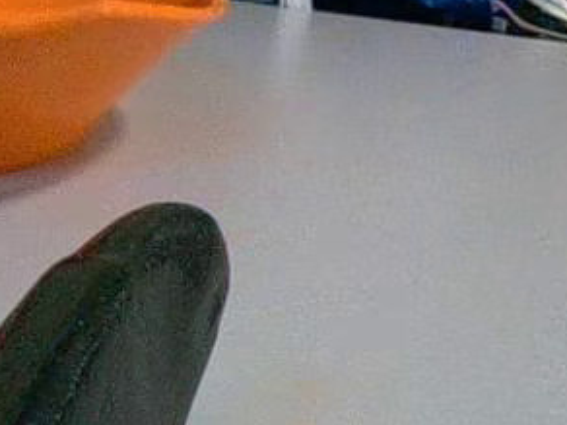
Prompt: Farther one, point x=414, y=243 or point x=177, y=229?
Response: Point x=414, y=243.

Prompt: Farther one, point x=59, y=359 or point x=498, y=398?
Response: Point x=498, y=398.

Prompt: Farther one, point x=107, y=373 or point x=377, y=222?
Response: Point x=377, y=222.

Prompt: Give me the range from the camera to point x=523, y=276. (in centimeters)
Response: 21.1 centimetres.

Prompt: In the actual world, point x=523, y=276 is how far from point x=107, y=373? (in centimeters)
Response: 16.4 centimetres.

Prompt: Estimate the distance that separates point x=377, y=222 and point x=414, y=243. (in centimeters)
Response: 1.8 centimetres.

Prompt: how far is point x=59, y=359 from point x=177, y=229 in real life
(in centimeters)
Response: 2.7 centimetres.

